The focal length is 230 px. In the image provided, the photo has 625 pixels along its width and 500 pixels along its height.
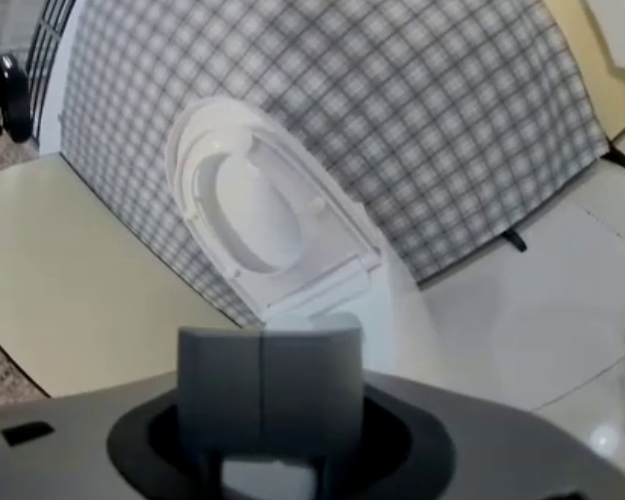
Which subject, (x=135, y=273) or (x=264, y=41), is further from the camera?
(x=135, y=273)

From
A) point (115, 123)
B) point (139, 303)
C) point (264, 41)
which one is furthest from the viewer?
point (139, 303)

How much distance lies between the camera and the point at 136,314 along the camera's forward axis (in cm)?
89.8

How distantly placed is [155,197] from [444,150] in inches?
44.51

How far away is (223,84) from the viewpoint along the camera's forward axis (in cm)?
56.2

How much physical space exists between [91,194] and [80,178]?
0.458ft

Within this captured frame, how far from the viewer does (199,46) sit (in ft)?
1.62

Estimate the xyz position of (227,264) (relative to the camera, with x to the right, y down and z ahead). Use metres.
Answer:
(-0.224, 0.039, 0.577)

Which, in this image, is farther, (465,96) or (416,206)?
(416,206)

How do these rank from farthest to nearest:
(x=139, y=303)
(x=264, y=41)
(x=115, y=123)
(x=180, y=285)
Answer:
1. (x=180, y=285)
2. (x=139, y=303)
3. (x=115, y=123)
4. (x=264, y=41)

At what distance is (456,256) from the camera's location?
0.80 meters

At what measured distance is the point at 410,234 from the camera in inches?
30.87

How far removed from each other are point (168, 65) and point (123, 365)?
3.988 ft

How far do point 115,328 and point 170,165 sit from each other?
838mm

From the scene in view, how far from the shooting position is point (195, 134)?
444mm

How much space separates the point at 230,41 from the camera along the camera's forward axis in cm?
49.2

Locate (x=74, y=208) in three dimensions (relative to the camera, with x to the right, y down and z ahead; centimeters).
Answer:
(-124.7, -22.8, 81.7)

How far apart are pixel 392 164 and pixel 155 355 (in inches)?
49.97

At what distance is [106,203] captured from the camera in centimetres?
97.7

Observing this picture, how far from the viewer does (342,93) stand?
564mm

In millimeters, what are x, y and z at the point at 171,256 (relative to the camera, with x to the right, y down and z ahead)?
(-768, 38, 1105)

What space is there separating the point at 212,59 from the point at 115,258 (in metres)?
1.04

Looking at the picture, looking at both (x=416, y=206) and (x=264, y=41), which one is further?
(x=416, y=206)
